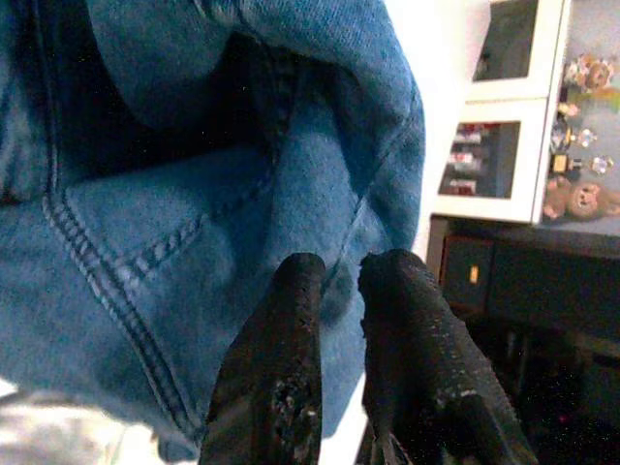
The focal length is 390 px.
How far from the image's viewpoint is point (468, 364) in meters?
0.060

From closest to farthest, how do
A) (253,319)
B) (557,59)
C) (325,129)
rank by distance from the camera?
(253,319) < (325,129) < (557,59)

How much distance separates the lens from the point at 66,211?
4.95 inches

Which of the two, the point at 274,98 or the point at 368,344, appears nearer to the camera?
the point at 368,344

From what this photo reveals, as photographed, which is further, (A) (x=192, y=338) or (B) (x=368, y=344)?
(A) (x=192, y=338)

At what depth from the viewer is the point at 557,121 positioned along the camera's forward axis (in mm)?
1233

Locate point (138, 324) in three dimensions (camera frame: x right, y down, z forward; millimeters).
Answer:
(-51, 29, 117)

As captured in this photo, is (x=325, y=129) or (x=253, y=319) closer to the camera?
(x=253, y=319)

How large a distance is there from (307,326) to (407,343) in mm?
17

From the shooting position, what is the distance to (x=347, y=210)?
0.386ft

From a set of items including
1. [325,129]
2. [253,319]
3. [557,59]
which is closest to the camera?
[253,319]

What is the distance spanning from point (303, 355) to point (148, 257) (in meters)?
0.081

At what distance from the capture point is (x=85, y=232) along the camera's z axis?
0.419 feet

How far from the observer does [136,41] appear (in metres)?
0.108

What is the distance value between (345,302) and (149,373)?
0.203 feet

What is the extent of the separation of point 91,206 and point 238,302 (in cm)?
5.6

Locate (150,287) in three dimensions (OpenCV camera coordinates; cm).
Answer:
(-4.9, 1.9, 12.2)

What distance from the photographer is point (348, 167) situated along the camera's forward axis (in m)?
0.119

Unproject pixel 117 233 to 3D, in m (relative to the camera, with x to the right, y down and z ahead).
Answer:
(-0.062, 0.002, 0.127)

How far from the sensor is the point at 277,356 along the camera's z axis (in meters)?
0.061

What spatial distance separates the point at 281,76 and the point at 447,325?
0.278 ft

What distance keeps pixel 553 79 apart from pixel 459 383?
1272 mm

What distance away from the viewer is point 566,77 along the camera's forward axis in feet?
4.207
